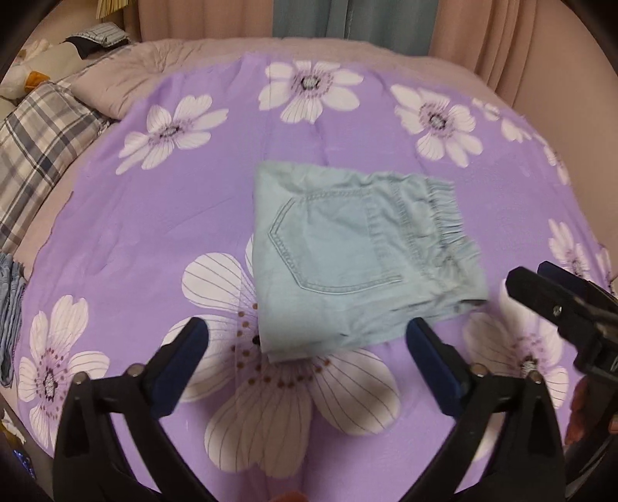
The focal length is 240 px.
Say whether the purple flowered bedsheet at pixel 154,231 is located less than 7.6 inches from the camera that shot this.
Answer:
no
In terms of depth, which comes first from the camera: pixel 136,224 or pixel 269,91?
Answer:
pixel 136,224
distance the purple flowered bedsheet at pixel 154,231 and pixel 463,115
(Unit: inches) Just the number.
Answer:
25.8
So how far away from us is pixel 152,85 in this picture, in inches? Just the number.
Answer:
16.9
